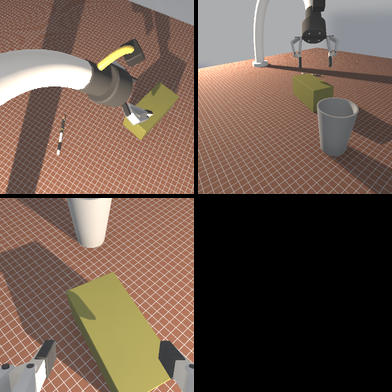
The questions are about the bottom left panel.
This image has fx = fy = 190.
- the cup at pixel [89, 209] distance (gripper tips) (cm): 21
